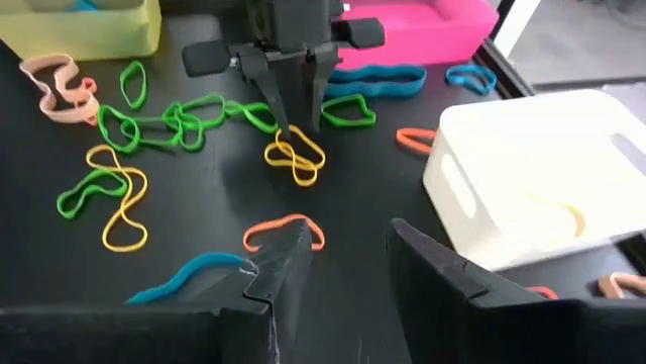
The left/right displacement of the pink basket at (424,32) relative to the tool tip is 12 centimeters to the right.
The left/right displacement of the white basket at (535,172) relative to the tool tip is 22 centimeters to the right.
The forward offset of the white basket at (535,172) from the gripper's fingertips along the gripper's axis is 24 centimeters.
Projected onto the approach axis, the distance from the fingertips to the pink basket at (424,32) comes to 37 centimeters.
